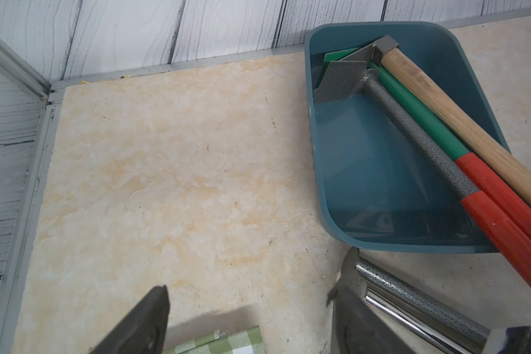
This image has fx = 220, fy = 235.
How far apart sideways are the gripper tips and the speckled grey shaft at x=420, y=139, and in what direction?
=> For the speckled grey shaft at x=420, y=139: 9.0 inches to the right.
Are the gripper fingertips closer than 20 inches to the red grip at x=477, y=208? Yes or no?
=> Yes
Tell me how much farther the gripper must advance to line up with the speckled grey shaft at x=420, y=139.
=> Approx. 8.3 inches.
